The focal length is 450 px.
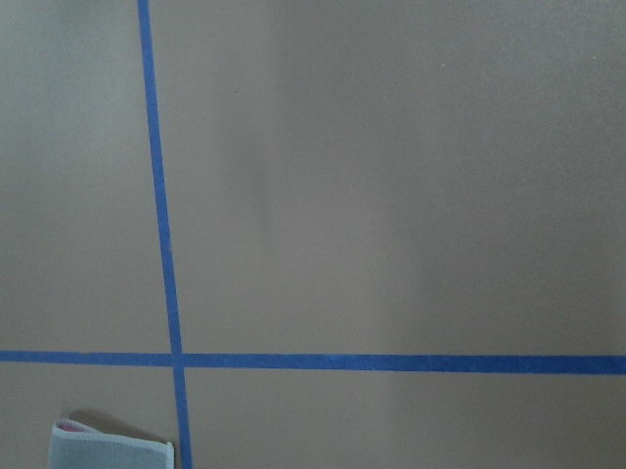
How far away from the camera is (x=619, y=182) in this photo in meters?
0.228

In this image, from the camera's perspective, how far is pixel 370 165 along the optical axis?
278mm

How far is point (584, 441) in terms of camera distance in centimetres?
23.6

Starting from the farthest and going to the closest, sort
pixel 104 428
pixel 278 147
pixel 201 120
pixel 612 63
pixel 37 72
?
pixel 37 72, pixel 104 428, pixel 201 120, pixel 278 147, pixel 612 63

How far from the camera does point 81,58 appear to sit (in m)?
0.371

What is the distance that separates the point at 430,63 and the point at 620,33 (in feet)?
0.308

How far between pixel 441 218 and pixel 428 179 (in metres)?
0.024

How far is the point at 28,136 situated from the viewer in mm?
397

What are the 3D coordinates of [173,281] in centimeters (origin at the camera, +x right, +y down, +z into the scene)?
(-10.4, 3.7, 33.6)

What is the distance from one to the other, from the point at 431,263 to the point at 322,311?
0.251ft

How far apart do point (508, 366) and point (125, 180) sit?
299 mm

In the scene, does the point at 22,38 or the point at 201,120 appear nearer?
the point at 201,120

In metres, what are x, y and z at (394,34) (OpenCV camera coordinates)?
(0.049, -0.119, 0.270)

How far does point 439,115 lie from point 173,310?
0.754 ft

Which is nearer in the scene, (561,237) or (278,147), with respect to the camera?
(561,237)

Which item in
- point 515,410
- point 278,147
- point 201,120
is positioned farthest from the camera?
point 201,120

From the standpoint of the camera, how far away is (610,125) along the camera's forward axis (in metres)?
0.229

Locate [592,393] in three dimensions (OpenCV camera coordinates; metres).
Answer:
(0.145, 0.084, 0.234)

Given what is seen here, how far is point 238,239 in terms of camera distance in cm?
31.5

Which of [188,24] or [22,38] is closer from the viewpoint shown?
[188,24]

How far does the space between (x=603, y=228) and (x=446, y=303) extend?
0.292 feet

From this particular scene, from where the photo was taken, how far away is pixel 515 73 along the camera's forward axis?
245 millimetres

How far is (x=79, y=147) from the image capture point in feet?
1.223
